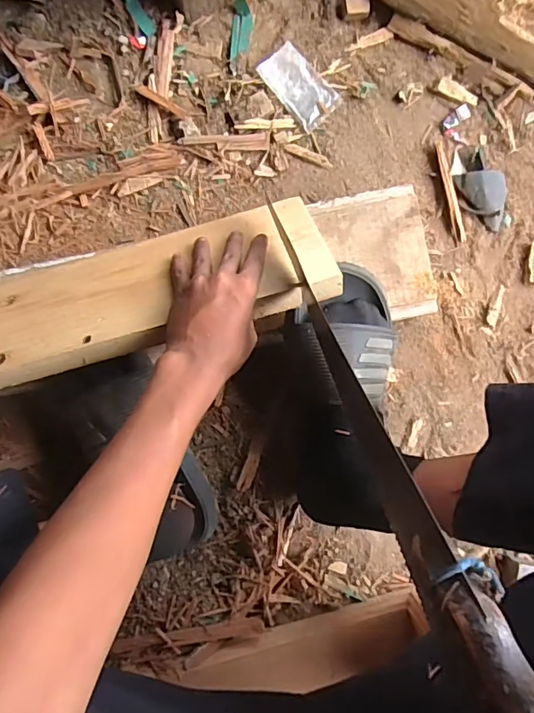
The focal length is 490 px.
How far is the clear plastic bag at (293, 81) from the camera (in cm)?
59.5
